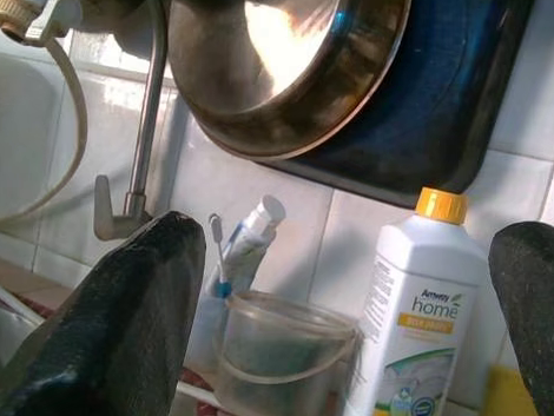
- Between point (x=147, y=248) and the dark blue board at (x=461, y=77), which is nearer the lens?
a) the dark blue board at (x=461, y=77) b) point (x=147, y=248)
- b
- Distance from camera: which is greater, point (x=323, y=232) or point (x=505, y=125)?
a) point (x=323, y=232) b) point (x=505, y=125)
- a
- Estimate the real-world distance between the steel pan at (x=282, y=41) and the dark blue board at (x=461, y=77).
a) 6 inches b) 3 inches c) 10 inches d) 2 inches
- a
